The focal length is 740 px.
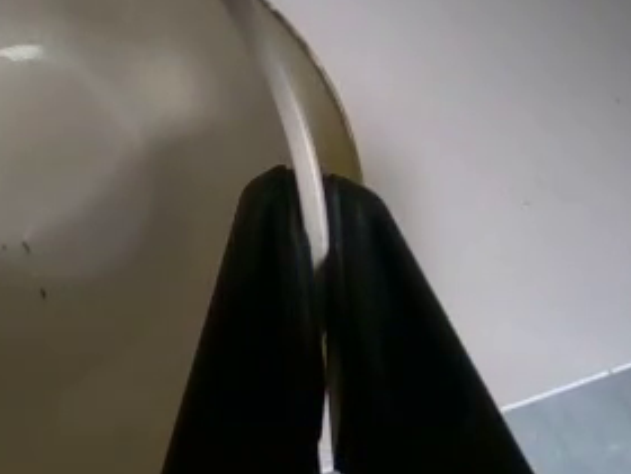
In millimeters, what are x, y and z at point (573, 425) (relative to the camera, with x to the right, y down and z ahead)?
(192, 141, 578)

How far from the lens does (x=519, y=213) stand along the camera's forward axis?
213 mm

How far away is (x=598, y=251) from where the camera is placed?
21.0 cm

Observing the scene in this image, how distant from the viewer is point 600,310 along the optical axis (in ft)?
0.69

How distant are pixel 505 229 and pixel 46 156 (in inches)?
4.98

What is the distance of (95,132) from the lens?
181 millimetres

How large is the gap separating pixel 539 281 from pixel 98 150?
0.12m

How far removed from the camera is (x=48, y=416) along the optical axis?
0.593 feet

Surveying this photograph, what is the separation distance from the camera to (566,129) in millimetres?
212

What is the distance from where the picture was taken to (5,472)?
173 mm

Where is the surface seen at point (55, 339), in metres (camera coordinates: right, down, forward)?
(-0.068, 0.027, 0.187)

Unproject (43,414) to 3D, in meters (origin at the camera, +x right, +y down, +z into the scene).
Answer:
(-0.068, 0.044, 0.181)

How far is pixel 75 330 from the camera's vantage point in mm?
187

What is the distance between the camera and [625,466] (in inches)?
22.53

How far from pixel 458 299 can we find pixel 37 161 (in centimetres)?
12.1

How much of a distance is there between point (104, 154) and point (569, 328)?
0.13m
